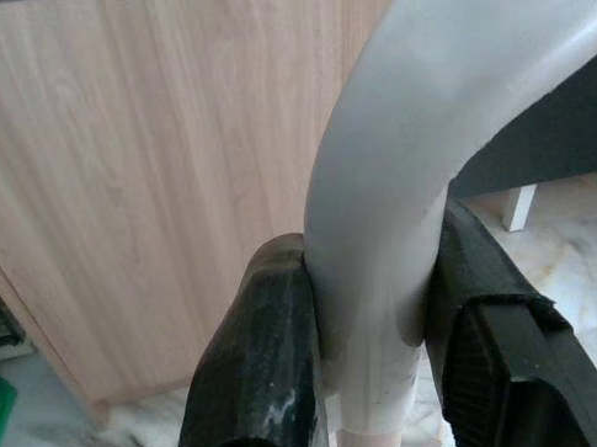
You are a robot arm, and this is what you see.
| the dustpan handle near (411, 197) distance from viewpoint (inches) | 2.4 |
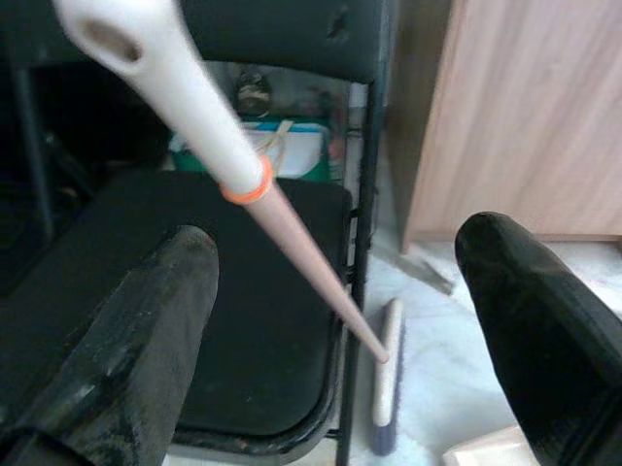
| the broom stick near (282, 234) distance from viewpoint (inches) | 8.5 |
